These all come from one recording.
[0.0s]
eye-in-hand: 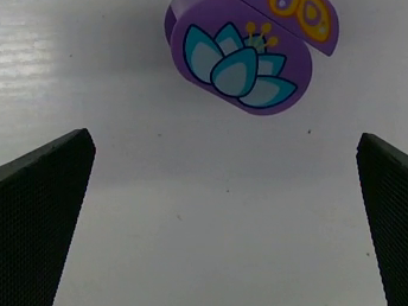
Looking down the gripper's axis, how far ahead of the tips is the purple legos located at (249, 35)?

5.0 centimetres

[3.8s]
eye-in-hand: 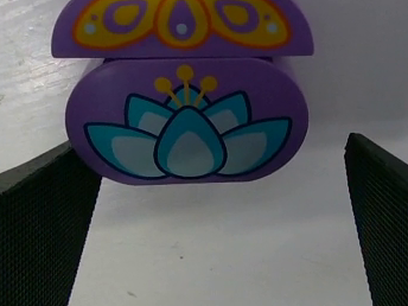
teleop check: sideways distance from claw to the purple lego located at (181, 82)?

left by 0.8 centimetres

